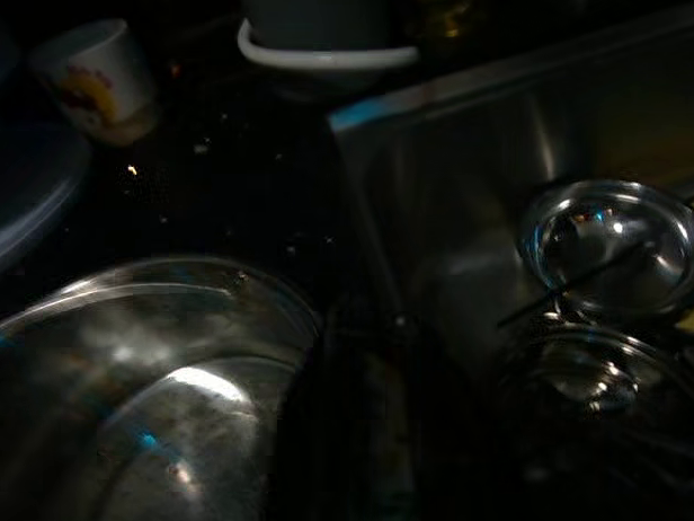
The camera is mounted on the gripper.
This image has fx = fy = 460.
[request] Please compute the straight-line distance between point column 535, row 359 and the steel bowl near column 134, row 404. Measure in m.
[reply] 0.325 meters
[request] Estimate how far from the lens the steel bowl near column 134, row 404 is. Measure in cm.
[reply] 18.2 centimeters
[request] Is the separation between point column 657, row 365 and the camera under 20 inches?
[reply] Yes
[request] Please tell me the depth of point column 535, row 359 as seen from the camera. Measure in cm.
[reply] 39.1 centimeters
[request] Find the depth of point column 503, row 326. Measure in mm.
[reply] 429 millimeters
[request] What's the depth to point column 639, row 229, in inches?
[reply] 17.5 inches
